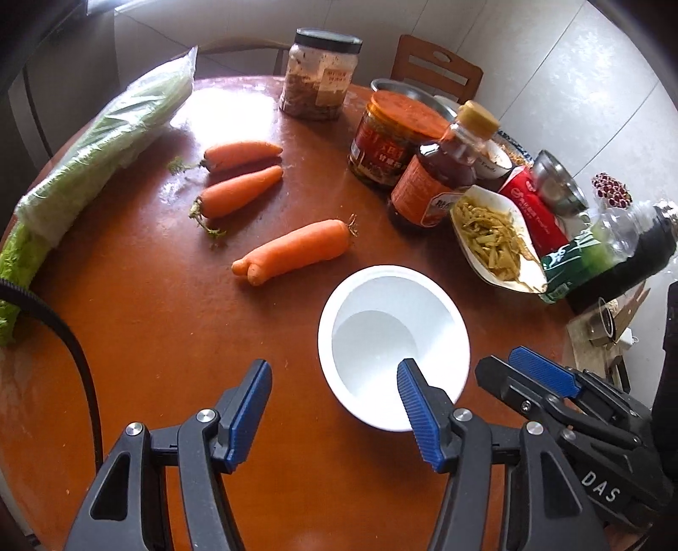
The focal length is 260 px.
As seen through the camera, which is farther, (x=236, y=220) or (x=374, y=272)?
(x=236, y=220)

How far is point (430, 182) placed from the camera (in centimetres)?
20.2

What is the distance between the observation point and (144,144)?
0.699ft

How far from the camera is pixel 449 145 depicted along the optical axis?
0.179m

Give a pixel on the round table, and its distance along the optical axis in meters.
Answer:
(169,321), 0.173 meters

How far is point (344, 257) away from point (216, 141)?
22.7cm

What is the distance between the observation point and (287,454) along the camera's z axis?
0.160 m

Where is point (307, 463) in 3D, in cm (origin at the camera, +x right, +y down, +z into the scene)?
(-2.1, 12.1, 16.1)

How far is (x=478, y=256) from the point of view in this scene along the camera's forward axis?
0.262m

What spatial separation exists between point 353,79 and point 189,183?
1.114m

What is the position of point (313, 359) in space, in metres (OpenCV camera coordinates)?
(-0.018, 0.048, 0.193)

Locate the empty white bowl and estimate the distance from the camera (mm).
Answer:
[393,339], 210 mm

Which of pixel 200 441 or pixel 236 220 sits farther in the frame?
pixel 236 220

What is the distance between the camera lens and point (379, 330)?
0.686 feet

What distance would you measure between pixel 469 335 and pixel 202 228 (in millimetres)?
280

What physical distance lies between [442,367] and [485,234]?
8.00 inches

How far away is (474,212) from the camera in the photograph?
0.943ft

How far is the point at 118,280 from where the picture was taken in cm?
17.0
